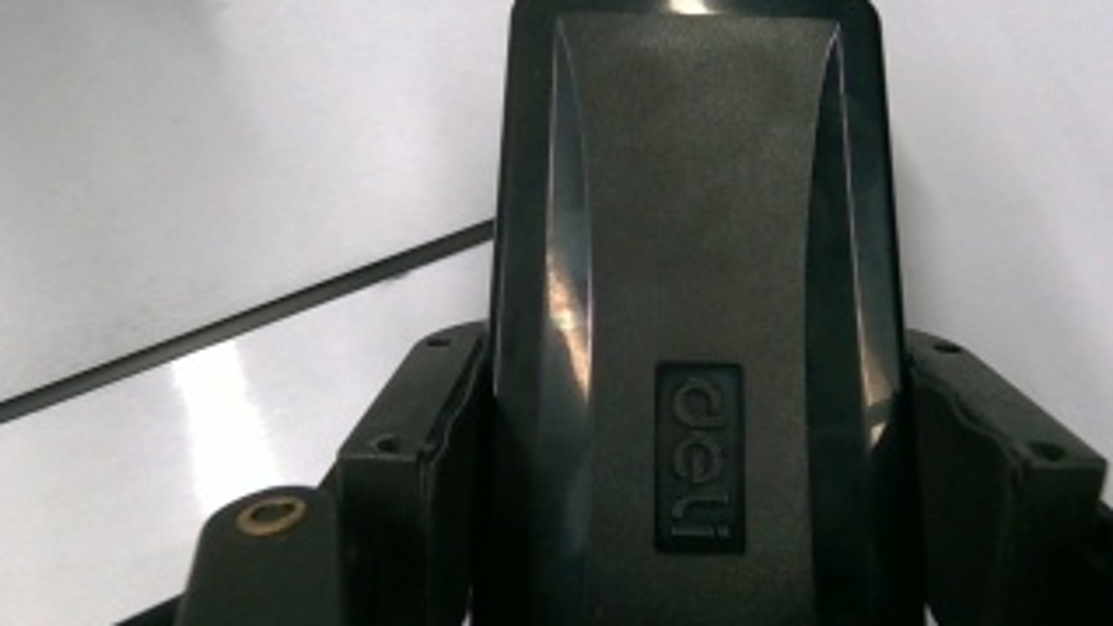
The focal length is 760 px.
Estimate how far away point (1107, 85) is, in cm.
13.7
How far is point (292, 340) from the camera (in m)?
0.12
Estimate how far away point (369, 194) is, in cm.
12.8
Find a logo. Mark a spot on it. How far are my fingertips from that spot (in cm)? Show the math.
Where the fingertips would meet: pixel (664, 365), depth: about 11.2 cm
Logo: pixel (701, 400), depth: about 7.9 cm
Ahead = object depth - fingertip depth = 7.9 - 11.2 = -3.3 cm
Right of the fingertips: about 0.1 cm
Down from the fingertips: about 0.2 cm
Straight-line distance = sqrt(ahead^2 + right^2 + down^2) = sqrt((-3.3)^2 + 0.1^2 + 0.2^2) = 3.3 cm
